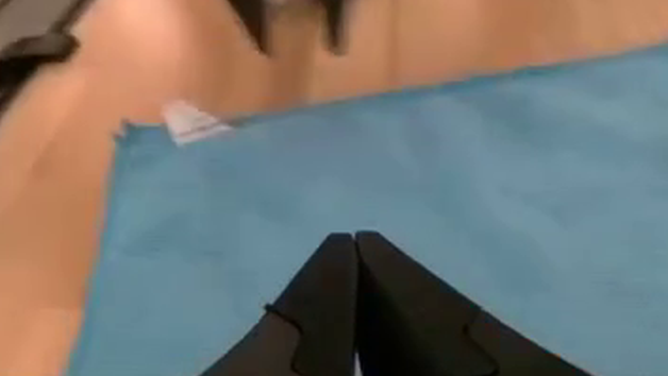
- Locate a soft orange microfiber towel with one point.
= Not found.
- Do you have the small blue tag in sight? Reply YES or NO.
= NO.
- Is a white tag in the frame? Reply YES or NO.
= YES.
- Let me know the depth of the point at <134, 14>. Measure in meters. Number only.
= 0.413
